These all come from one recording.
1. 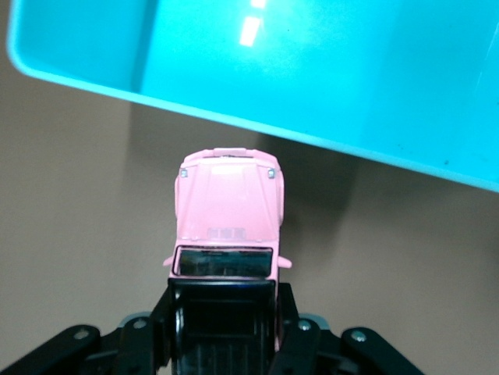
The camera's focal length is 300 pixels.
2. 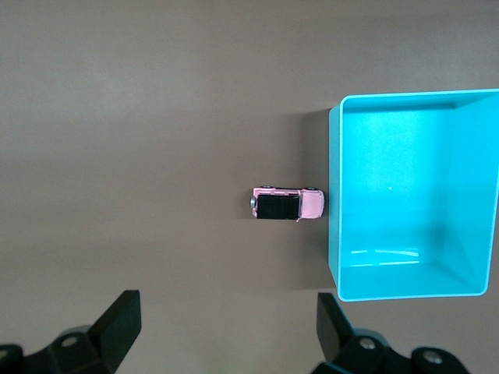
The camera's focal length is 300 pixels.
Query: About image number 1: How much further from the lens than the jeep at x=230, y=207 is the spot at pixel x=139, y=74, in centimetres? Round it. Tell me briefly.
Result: About 9 cm further away.
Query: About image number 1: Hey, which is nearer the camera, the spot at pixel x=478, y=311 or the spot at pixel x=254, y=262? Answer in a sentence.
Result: The spot at pixel x=254, y=262 sits closer.
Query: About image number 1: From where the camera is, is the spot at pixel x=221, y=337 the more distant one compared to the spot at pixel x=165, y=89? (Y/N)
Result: N
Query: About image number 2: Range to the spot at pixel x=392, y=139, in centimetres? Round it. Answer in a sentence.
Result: Its depth is about 49 cm.
